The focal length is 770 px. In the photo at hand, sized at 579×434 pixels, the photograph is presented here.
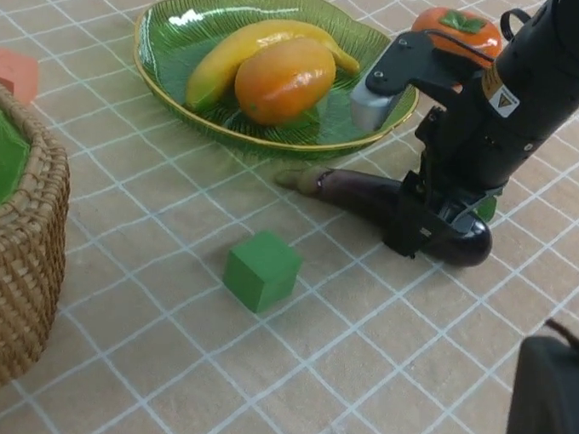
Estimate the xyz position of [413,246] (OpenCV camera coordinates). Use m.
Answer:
(0.089, 0.021, 0.559)

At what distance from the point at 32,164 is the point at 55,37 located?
1.161 feet

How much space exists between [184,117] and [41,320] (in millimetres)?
233

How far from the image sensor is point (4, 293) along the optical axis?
0.369m

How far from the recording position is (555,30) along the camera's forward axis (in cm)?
41.2

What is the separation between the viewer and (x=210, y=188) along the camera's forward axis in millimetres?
591

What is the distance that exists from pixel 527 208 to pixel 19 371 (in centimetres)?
43.6

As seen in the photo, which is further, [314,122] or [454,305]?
[314,122]

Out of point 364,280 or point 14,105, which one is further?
point 364,280

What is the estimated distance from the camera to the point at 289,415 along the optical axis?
0.458 meters

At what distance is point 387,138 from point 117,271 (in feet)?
0.986

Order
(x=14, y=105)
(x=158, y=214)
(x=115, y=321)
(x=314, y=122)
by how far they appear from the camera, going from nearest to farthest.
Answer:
(x=14, y=105) → (x=115, y=321) → (x=158, y=214) → (x=314, y=122)

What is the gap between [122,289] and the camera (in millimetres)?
497

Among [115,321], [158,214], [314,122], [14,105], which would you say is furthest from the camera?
[314,122]

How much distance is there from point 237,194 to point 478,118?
20.2 cm

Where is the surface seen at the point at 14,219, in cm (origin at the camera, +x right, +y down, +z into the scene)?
(-12.9, 0.1, 35.8)

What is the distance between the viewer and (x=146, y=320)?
48.3cm

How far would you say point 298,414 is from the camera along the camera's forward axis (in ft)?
1.512

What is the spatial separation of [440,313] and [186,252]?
0.608 feet

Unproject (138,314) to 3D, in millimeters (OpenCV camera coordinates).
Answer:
(-95, 62, 485)

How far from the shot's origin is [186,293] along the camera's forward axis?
0.507m

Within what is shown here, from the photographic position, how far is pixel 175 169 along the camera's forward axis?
0.596 meters

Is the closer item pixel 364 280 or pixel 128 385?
pixel 128 385
